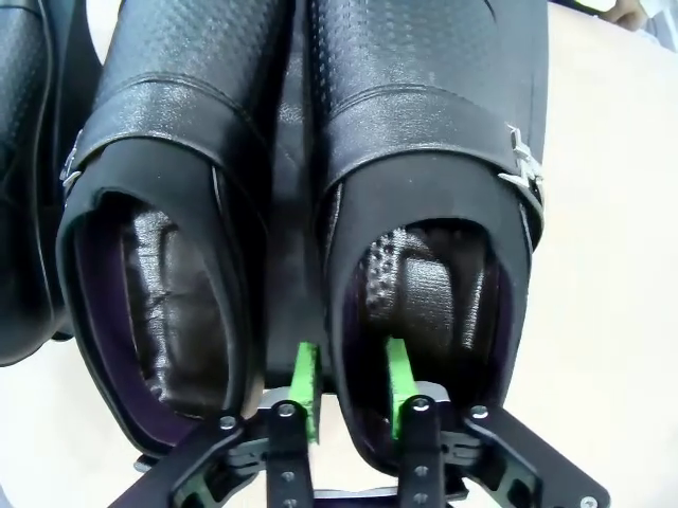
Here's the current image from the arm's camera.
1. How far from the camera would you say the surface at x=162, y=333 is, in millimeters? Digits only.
160
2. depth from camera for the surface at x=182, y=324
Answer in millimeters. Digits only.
161
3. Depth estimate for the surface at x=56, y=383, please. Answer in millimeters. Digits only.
268
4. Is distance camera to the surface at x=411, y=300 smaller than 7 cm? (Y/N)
N
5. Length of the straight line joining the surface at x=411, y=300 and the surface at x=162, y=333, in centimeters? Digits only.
11.1
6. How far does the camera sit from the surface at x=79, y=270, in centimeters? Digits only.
11.9
